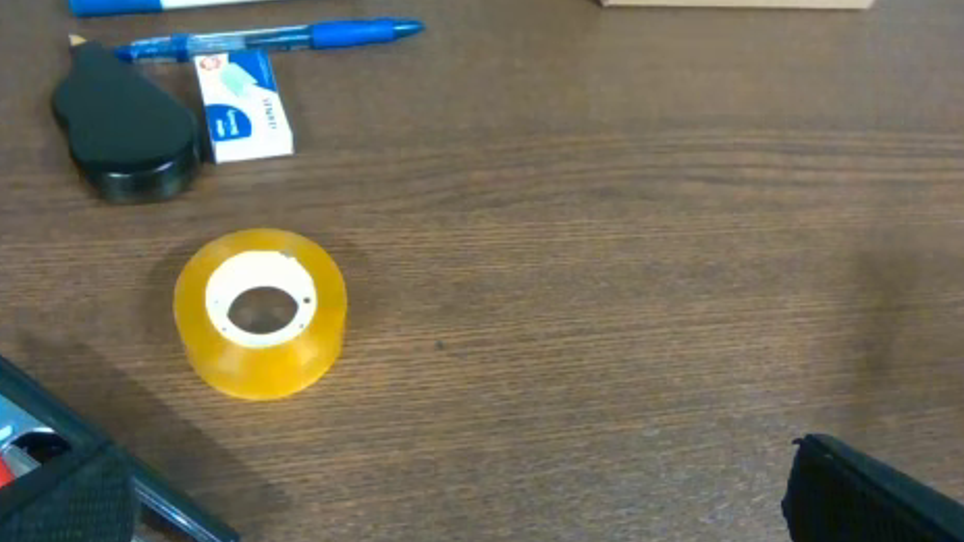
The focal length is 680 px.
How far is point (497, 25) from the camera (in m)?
0.360
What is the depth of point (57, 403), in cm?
18.9
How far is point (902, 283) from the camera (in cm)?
29.6
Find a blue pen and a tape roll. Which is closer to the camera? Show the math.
Blue pen: pixel (350, 34), depth ≈ 32.1 cm
Tape roll: pixel (256, 366), depth ≈ 20.6 cm
Depths: 20.6 < 32.1
Answer: tape roll
